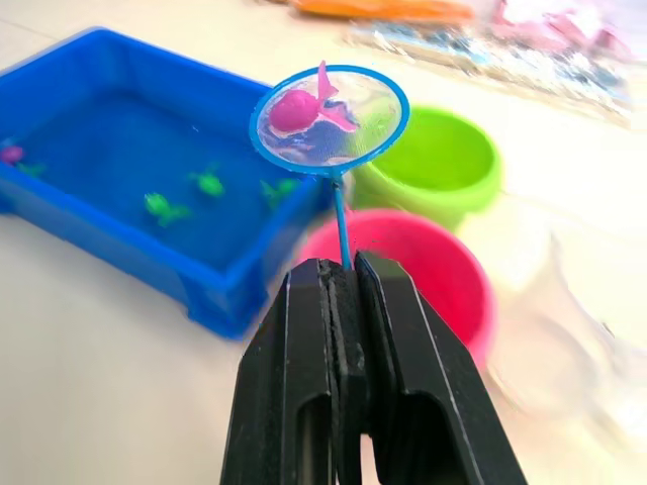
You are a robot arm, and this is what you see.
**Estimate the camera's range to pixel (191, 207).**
329 mm.

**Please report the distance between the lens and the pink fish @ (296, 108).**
186 mm.

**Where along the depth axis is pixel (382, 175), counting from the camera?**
267 mm.

